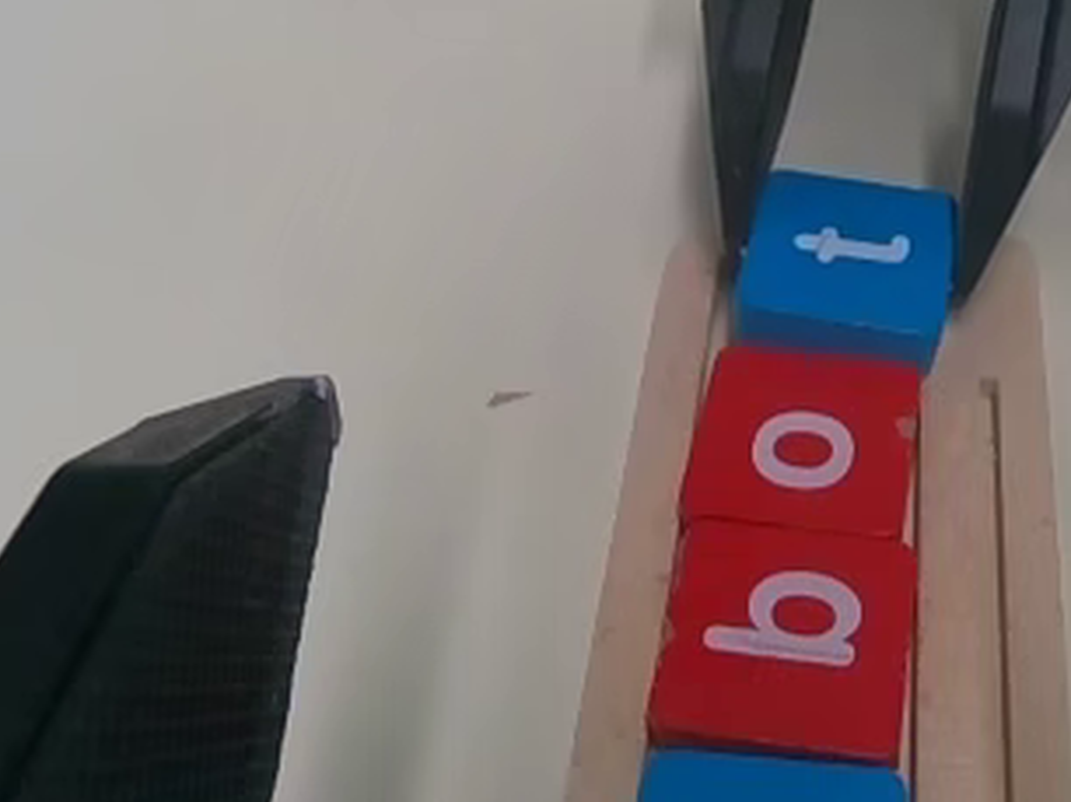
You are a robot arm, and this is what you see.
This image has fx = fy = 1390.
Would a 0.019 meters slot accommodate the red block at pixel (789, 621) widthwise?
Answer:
no
